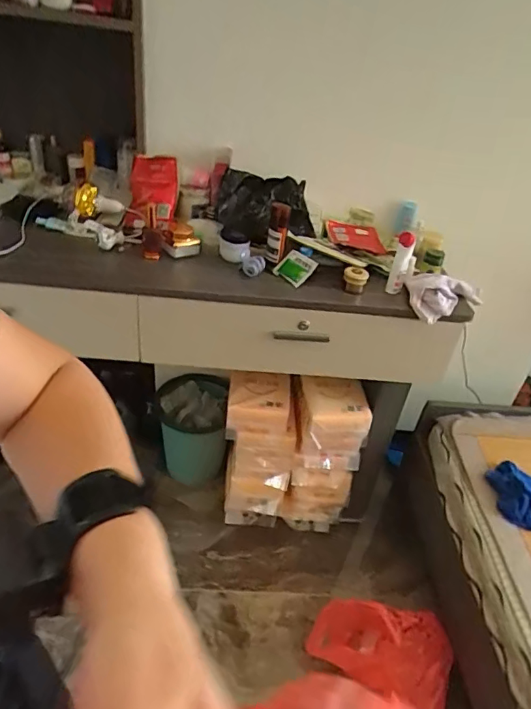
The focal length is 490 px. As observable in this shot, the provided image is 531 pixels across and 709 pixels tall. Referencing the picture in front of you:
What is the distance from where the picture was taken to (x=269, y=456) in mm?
1349

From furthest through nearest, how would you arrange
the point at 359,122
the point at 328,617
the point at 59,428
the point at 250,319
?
the point at 328,617 → the point at 250,319 → the point at 359,122 → the point at 59,428

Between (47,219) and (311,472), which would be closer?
(47,219)

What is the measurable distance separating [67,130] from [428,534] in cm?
165.9

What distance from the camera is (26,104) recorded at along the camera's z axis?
1.253 metres

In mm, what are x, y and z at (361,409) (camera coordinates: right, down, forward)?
(242, 137, 1241)

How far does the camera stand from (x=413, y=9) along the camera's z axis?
0.365 meters

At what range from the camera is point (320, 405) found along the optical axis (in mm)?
1247

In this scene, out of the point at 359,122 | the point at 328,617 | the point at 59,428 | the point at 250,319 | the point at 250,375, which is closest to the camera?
the point at 59,428

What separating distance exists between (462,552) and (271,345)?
63.1cm

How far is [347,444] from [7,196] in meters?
1.056

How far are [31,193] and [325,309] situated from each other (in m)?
0.791

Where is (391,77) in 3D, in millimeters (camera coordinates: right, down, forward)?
(146, -321, 572)

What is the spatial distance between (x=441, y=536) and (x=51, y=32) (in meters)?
1.823

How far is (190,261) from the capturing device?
3.580 feet

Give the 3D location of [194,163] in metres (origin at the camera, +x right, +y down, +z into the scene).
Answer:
(-0.163, -0.440, 1.138)

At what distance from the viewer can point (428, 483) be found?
1.729 m

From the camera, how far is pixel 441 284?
103.7 centimetres

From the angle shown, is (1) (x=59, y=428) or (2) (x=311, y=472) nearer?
(1) (x=59, y=428)

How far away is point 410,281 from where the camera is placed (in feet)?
3.514

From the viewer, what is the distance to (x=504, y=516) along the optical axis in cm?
110.7

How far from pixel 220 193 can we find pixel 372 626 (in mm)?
1026

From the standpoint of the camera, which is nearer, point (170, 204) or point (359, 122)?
point (359, 122)
